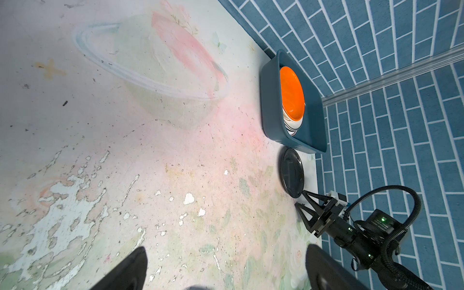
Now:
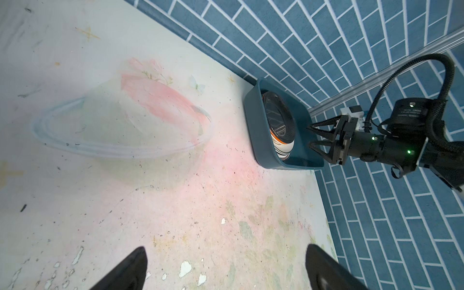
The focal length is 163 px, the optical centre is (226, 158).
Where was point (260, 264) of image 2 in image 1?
[252, 218]
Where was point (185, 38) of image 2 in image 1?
out of view
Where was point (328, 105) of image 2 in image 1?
[342, 96]
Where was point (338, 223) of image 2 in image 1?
hidden
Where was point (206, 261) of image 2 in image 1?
[206, 199]
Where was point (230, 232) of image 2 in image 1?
[231, 183]
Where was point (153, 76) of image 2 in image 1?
[181, 23]
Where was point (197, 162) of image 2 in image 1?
[210, 114]
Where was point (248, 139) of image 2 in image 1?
[259, 109]
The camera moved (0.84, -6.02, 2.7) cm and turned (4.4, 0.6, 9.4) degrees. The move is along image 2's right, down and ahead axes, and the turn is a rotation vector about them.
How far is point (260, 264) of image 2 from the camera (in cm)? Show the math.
Match in image 1: (252, 218)
Lens distortion: small, but non-square pixels can throw off triangulation
Estimated depth ~ 34.9 cm
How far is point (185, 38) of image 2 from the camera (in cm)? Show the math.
Match in image 1: out of view, so can't triangulate
Estimated depth ~ 42.4 cm
